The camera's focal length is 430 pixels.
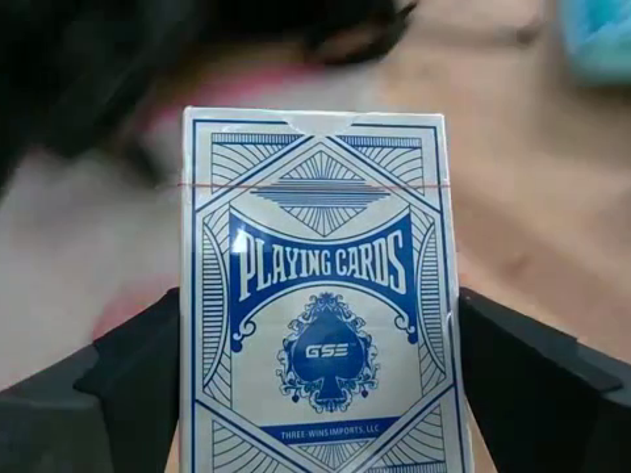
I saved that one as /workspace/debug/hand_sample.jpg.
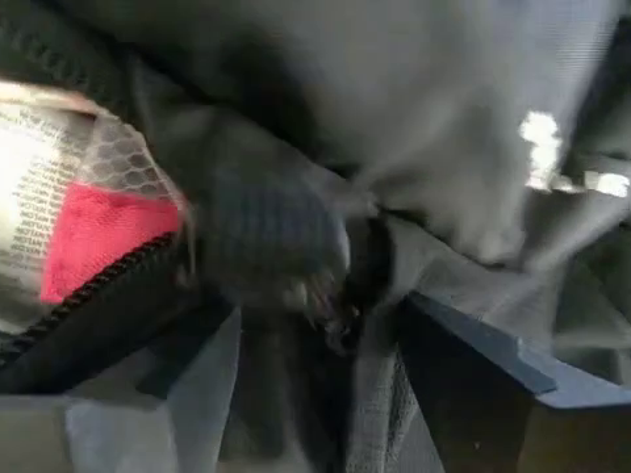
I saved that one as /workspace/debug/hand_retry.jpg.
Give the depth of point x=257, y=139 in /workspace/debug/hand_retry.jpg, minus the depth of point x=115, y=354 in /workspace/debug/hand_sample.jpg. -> 26 mm
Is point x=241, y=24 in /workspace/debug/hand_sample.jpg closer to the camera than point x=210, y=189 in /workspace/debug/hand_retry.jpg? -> no
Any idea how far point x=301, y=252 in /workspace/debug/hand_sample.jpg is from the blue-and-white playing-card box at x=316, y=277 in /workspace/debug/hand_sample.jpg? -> 6 mm
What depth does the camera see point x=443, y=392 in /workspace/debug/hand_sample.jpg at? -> 95 mm
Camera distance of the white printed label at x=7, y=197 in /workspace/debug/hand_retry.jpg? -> 91 mm
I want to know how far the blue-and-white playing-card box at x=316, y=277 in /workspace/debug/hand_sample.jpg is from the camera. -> 92 mm
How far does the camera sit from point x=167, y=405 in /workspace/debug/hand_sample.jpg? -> 83 mm
